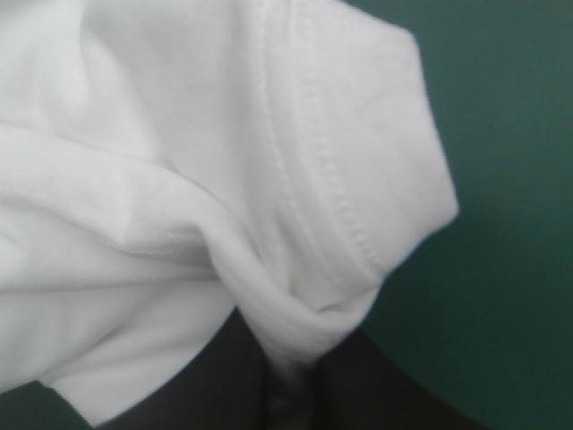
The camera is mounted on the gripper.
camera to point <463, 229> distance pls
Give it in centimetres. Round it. Close to 15 centimetres.
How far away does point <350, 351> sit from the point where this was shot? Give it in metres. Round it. About 0.08 metres.
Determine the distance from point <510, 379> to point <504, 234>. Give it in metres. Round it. About 0.06 metres, straight-line.
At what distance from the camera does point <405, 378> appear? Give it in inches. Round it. The camera is 3 inches from point <405, 378>.
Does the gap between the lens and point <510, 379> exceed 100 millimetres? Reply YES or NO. YES
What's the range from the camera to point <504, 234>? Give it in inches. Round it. Around 6 inches.
